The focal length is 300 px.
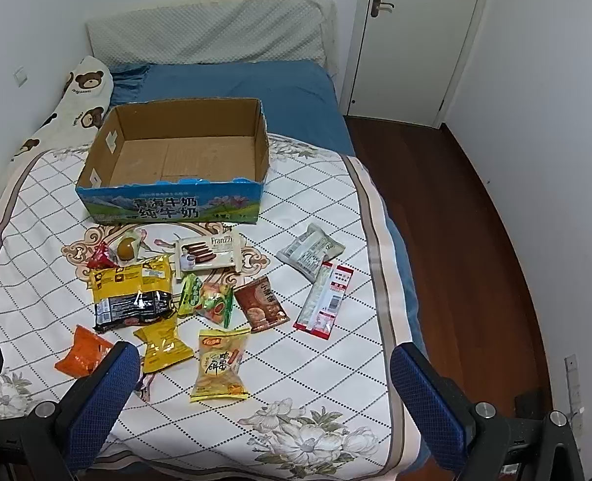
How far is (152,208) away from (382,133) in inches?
71.74

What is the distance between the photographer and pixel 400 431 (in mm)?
341

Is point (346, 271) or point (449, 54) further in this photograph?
point (449, 54)

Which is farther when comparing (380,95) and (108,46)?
(380,95)

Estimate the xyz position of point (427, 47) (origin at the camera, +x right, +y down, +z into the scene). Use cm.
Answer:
(89.5, -126.6, 155.0)

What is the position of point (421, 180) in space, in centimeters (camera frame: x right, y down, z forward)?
(78.5, -38.0, 174.4)

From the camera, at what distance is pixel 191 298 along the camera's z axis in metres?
0.452

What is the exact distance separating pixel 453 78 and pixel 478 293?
57.52 inches

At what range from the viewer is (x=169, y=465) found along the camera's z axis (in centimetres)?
30.6

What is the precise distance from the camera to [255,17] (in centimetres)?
136.1

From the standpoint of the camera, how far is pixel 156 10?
1.206 m

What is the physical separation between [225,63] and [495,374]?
7.279 ft

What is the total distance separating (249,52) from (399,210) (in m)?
1.245

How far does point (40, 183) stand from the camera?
0.510 metres

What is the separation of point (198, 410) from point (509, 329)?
5.323ft

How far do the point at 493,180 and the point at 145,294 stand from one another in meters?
2.008

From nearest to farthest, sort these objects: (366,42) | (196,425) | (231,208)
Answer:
(196,425) → (231,208) → (366,42)

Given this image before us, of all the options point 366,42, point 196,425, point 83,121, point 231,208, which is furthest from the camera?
point 366,42

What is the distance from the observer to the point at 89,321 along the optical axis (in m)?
0.401

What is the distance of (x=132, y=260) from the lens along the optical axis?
1.543ft

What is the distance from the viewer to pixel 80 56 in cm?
116.8

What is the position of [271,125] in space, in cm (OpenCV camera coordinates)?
(-9.4, -49.2, 122.1)
